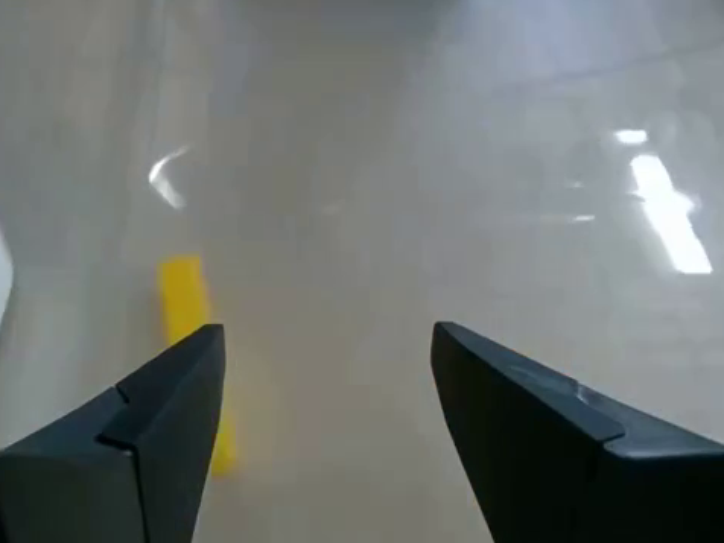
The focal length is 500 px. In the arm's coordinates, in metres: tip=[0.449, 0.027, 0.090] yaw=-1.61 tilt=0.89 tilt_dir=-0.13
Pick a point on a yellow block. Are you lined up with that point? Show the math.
Yellow block: at (183, 301)
Spot straight below the gripper: (294, 430)
Offset right in the image ≈ -0.043 m
Offset up in the image ≈ 0.038 m
Image right, in the arm's axes = (cos(yaw), sin(yaw)) = (cos(-1.61), sin(-1.61)) = (-0.039, -0.999)
Image up, in the arm's axes = (-sin(yaw), cos(yaw)) = (0.999, -0.039)
Move = offset right × image right + offset up × image up = -0.043 × (-0.039, -0.999) + 0.038 × (0.999, -0.039) = (0.040, 0.041) m
Goal = tip + move = (0.449, 0.027) + (0.040, 0.041) = (0.489, 0.068) m
Distance to move = √(0.040² + 0.041²) = 0.057 m
Lined up (within 0.02 m)? 0.057 ≥ 0.02, so no
